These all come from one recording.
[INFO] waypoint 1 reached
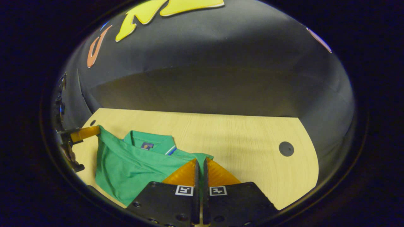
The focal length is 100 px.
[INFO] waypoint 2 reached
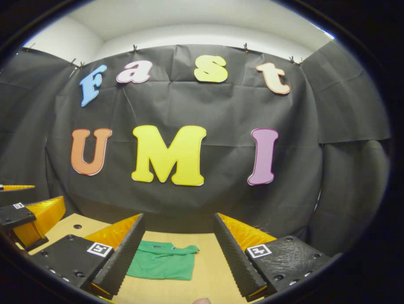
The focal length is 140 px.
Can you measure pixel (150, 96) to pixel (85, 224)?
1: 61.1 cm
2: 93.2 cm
2
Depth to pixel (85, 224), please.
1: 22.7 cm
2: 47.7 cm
2
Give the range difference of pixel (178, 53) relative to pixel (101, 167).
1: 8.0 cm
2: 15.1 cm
2
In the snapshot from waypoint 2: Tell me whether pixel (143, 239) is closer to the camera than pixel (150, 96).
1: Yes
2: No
1
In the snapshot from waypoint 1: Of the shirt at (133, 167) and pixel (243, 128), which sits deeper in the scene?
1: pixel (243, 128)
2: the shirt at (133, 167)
1
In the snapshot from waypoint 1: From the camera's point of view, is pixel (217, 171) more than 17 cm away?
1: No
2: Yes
1
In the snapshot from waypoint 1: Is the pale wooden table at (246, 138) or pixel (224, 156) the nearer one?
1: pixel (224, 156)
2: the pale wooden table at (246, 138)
1
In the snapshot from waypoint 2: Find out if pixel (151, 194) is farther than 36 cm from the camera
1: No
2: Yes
2
